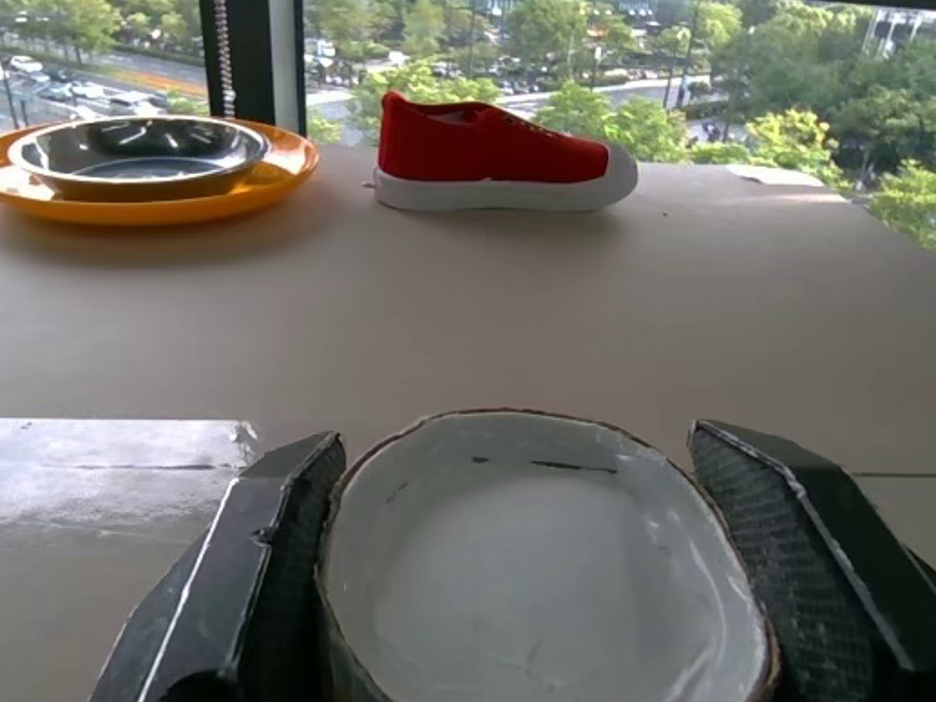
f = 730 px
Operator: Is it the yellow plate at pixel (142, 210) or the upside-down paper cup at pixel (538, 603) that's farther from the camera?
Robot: yellow plate
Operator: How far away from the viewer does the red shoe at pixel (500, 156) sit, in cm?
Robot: 46.6
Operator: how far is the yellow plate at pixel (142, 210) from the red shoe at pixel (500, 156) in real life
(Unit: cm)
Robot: 21.9
